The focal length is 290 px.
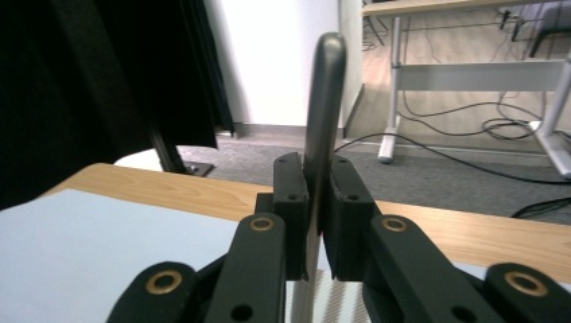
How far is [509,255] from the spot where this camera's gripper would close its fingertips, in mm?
294

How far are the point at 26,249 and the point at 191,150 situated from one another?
163.1 centimetres

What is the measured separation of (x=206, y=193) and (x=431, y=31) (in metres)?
4.016

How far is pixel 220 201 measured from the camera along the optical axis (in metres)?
0.427

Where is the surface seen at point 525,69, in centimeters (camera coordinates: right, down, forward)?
(112.3, -42.9, 135.5)

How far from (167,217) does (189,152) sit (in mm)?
1633

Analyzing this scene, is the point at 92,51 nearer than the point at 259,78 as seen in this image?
Yes

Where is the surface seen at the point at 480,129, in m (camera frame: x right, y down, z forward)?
(1.115, -0.179, 1.662)

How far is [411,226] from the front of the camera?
0.070 m

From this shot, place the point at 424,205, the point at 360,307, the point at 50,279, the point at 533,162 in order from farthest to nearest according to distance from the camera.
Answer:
the point at 533,162, the point at 424,205, the point at 50,279, the point at 360,307

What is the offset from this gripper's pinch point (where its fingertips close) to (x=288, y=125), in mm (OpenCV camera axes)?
(16, -235, 1785)

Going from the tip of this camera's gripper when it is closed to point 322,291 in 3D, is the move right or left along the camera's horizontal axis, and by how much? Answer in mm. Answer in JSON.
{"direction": "right", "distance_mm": 25}

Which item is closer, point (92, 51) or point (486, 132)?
point (92, 51)

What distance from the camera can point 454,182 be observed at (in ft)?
4.377

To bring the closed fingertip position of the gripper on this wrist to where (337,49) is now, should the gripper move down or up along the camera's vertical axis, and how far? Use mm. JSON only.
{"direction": "up", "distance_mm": 35}

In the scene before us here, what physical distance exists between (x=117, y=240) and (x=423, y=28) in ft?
14.025

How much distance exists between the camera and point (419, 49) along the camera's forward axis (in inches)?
119.23

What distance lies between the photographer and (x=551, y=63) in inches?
51.47

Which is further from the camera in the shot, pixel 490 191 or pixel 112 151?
pixel 112 151

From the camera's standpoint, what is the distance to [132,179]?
1.675 ft

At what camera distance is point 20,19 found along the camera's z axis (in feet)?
3.474

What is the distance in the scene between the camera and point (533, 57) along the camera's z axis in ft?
7.749

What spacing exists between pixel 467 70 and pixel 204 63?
4.757ft

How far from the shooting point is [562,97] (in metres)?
1.334

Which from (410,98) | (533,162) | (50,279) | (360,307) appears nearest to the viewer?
(360,307)

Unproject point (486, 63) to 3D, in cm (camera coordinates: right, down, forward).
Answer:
(97.5, -47.0, 140.3)

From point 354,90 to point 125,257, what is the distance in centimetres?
196.6
